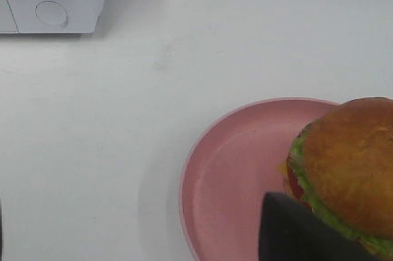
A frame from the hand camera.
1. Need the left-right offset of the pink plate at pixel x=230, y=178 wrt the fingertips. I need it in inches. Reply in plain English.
The lateral offset of the pink plate at pixel x=230, y=178 from the gripper fingertips is 3.6 in to the right.
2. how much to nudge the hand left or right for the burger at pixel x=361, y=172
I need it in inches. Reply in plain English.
Measured left/right from the fingertips, the burger at pixel x=361, y=172 sits 5.5 in to the right.
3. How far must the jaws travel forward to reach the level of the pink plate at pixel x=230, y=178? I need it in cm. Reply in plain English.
Along where the gripper points, the separation between its tips and the pink plate at pixel x=230, y=178 is 24.0 cm.
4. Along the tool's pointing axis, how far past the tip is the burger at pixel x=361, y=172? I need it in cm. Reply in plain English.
The forward offset of the burger at pixel x=361, y=172 from the gripper's fingertips along the tool axis is 13.4 cm.
